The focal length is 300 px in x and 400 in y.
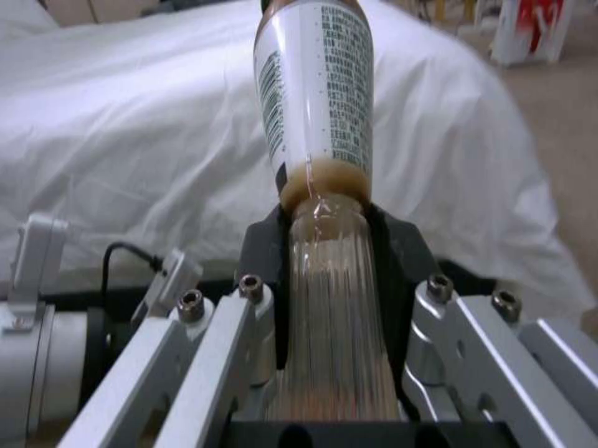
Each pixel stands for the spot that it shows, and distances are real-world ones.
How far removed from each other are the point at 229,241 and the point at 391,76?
24.2 centimetres

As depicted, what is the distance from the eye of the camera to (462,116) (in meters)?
0.330

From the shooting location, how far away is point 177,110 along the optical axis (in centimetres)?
36.0

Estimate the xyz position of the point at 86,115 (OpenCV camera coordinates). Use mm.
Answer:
(-272, -105, 387)

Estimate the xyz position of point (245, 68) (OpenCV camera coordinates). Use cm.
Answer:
(-6.5, -14.1, 36.4)

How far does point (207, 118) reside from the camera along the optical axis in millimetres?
356

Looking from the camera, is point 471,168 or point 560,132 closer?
point 471,168

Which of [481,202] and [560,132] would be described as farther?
[560,132]

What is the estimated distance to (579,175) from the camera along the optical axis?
3.509 ft

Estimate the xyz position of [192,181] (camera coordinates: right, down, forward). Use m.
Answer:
(-0.130, -0.039, 0.369)

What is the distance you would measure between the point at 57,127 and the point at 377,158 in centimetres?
40.0

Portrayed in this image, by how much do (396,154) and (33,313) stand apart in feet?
1.144

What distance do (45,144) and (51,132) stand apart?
0.013 metres

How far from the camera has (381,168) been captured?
34.7 cm

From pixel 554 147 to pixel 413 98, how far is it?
49.90 inches

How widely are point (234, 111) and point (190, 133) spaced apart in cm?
5.7

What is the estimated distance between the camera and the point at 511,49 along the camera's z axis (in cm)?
193.4

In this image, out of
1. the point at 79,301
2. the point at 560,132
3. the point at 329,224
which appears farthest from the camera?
the point at 560,132

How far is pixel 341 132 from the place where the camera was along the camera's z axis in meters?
0.117

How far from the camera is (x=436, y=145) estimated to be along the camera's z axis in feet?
1.105

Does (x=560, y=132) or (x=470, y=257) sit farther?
(x=560, y=132)

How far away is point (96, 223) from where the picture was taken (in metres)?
0.403

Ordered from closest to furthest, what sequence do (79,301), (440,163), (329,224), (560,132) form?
(329,224) → (440,163) → (79,301) → (560,132)
